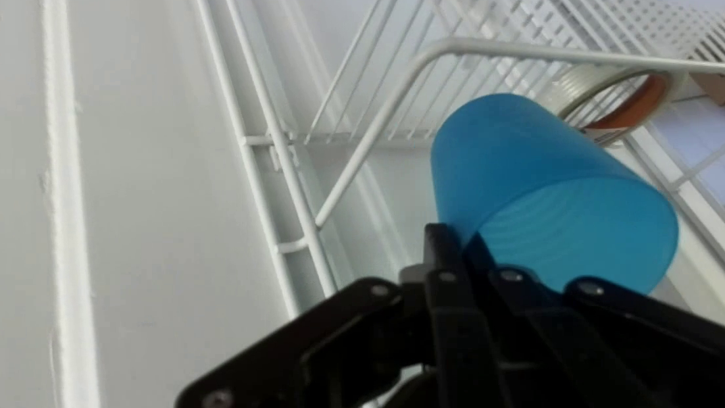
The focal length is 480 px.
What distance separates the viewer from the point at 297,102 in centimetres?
29.5

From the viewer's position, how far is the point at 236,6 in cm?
30.3

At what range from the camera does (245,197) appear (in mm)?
234

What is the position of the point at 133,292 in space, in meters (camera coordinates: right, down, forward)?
(-0.091, 0.035, 0.192)

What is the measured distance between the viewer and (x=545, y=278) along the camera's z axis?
18.0 centimetres

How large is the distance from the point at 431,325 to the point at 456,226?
6.5 cm

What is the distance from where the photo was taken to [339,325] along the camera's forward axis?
0.105 meters

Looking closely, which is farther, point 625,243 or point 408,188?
point 408,188

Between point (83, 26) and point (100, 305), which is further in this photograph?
point (83, 26)

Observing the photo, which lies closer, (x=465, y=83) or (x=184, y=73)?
(x=184, y=73)

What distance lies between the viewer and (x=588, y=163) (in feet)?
0.497

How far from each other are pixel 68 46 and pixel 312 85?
0.135 meters

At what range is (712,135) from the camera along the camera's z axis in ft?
3.247

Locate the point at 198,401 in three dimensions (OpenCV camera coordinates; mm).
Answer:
(-29, 34, 85)

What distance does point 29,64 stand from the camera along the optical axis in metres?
0.245

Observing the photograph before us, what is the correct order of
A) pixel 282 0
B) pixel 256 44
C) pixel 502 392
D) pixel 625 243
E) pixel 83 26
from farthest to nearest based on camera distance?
pixel 282 0 > pixel 256 44 > pixel 83 26 > pixel 625 243 > pixel 502 392

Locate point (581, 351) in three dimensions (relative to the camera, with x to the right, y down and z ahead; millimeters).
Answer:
(41, 28, 91)

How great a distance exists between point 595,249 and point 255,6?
27.4cm

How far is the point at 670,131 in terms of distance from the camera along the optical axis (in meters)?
0.961

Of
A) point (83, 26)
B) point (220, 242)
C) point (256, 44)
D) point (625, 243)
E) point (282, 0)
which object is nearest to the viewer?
point (625, 243)

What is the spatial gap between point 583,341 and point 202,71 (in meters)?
0.247

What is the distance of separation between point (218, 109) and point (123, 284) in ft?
0.359

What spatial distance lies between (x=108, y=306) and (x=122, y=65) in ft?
0.453
